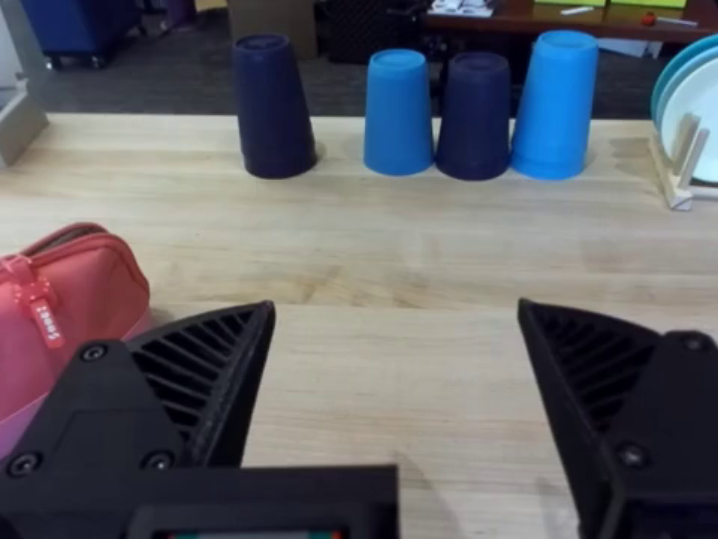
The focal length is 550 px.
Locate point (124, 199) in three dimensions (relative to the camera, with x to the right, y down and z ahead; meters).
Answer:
(-0.220, -0.066, 0.529)

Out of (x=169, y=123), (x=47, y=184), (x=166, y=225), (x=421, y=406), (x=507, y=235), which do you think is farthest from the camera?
(x=169, y=123)

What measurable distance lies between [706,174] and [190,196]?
0.48 m

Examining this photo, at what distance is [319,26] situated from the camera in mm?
3252

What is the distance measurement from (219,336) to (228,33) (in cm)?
391.9

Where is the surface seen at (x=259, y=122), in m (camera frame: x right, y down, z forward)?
(-0.092, -0.138, 0.516)

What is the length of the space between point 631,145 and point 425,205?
249 millimetres

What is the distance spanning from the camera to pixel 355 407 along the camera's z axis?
33.8 centimetres

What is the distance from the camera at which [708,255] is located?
0.43 m

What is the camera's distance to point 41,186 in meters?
0.56

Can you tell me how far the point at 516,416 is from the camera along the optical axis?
326mm

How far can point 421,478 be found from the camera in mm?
300

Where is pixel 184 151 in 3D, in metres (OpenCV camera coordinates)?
(-0.186, -0.126, 0.597)

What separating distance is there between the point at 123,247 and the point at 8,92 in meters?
0.42

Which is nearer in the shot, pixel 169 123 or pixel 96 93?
pixel 169 123

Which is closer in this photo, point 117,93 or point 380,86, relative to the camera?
point 380,86

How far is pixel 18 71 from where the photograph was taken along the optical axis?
0.62m

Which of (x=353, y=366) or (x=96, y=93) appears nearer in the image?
(x=353, y=366)

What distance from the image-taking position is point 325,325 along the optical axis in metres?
0.39

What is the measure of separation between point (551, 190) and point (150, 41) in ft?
12.27

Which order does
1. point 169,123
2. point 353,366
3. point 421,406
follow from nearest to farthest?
point 421,406 < point 353,366 < point 169,123

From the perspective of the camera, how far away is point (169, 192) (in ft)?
1.75

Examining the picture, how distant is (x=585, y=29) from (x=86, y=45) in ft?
9.77
